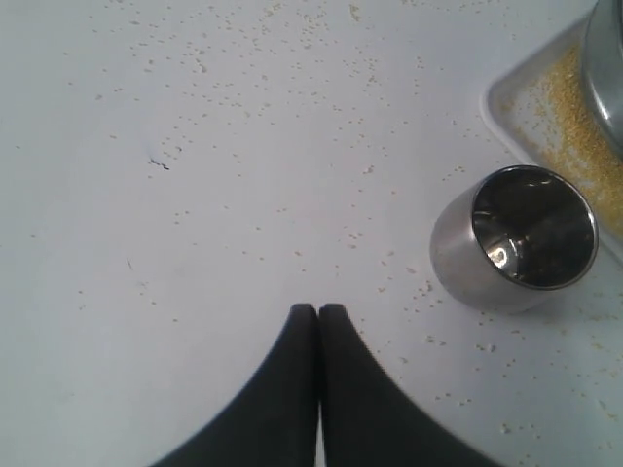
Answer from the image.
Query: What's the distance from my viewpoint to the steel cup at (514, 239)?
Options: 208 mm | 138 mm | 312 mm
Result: 312 mm
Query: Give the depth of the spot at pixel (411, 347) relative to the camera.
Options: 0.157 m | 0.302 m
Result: 0.302 m
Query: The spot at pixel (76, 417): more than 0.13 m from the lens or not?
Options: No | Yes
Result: Yes
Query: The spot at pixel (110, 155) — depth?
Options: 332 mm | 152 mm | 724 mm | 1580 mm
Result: 332 mm
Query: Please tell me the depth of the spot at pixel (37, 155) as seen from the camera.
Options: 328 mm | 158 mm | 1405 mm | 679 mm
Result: 328 mm
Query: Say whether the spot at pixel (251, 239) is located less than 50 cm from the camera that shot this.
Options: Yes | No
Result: Yes
